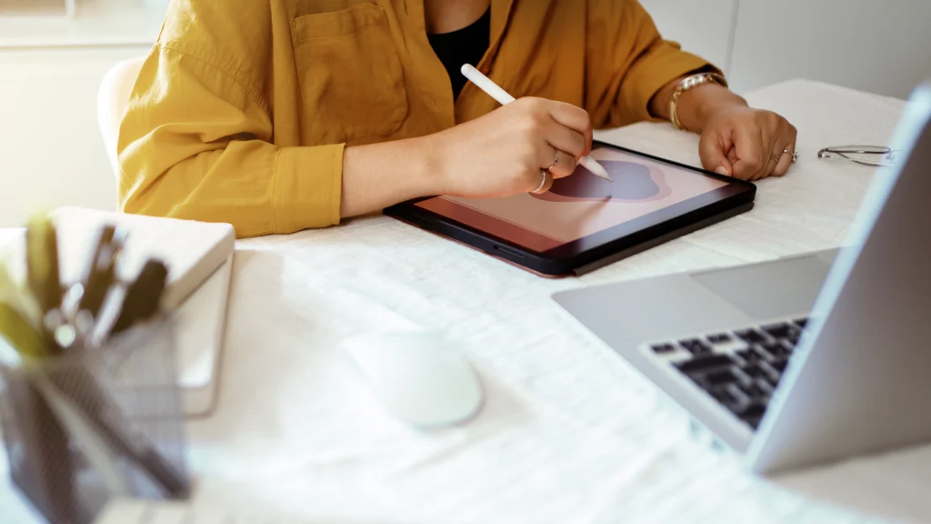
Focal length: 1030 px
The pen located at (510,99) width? Approx. 8 mm
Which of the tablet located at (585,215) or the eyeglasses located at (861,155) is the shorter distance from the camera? The tablet
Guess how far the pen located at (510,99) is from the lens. Approx. 871 mm
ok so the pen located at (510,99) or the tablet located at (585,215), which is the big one The tablet
